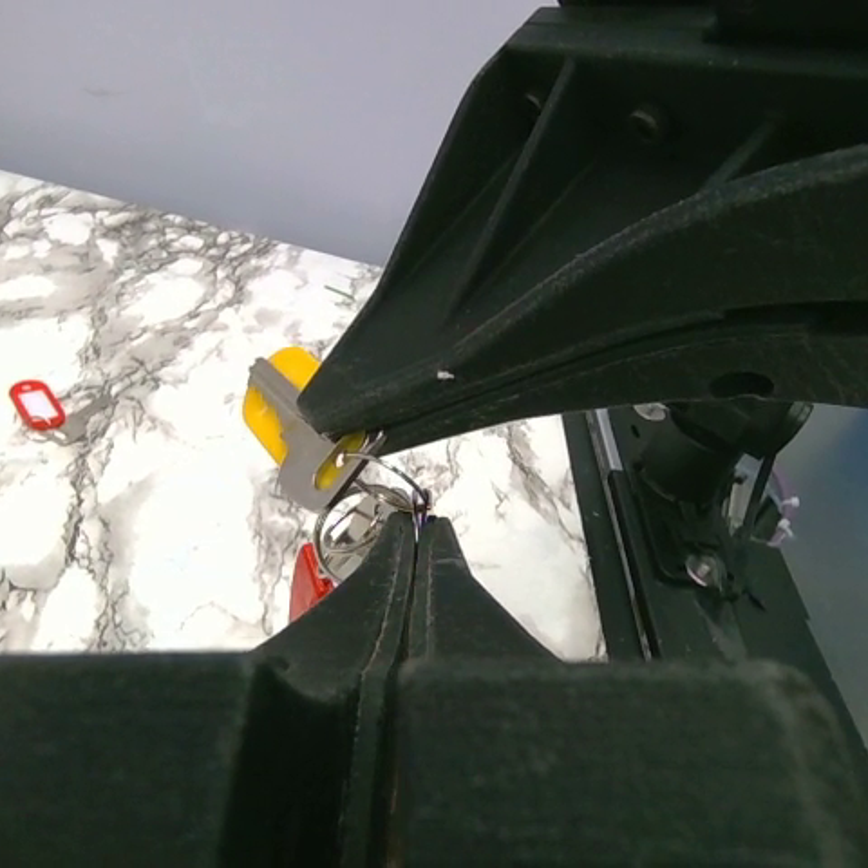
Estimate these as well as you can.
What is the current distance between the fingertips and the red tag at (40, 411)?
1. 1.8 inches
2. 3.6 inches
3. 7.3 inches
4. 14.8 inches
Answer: 4.
